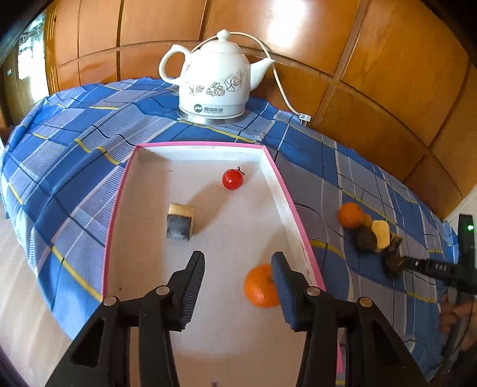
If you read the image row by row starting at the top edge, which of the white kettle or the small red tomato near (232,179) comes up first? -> the white kettle
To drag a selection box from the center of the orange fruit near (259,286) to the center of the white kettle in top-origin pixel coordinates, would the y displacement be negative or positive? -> negative
